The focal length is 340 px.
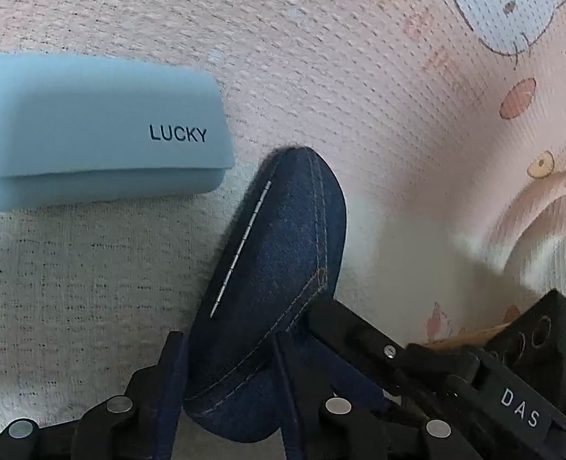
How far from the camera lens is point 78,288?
0.361ft

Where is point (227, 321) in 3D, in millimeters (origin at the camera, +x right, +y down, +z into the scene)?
(-22, 37, 133)

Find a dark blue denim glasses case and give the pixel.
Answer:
[274,275]

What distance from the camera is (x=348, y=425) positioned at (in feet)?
0.23

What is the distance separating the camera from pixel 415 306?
0.996 feet

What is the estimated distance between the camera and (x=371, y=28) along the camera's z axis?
173mm

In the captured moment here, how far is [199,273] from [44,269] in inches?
2.74

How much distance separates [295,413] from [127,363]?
78mm

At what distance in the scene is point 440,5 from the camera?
17.1 cm

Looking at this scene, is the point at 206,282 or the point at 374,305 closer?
the point at 206,282

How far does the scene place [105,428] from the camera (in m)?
0.06

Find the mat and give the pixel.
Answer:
(296, 1)

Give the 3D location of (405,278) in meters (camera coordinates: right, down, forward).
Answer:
(0.112, 0.042, 0.291)

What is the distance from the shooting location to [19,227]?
0.10m

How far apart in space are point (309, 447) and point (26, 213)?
0.399 ft

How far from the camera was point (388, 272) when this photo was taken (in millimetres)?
271

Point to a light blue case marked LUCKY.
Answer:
(22, 144)

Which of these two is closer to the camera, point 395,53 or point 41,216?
point 41,216

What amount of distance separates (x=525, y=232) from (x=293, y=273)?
0.50 m

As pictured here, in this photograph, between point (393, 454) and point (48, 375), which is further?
point (48, 375)
